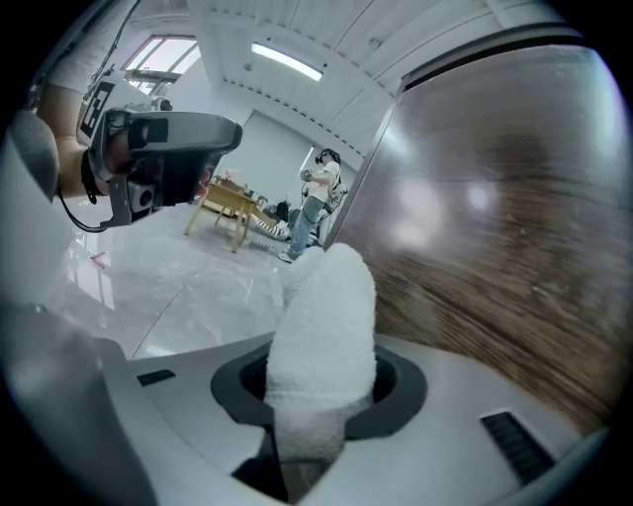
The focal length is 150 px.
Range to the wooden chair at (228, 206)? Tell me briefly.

Maybe 1.128m.

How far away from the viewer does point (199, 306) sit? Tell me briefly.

Roughly 0.464m.

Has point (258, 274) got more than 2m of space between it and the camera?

no

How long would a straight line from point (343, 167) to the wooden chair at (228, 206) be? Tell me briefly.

Somewhere around 4.065m.

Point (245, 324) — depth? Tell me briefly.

0.523m.

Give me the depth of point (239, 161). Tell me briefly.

Close to 3.241m.

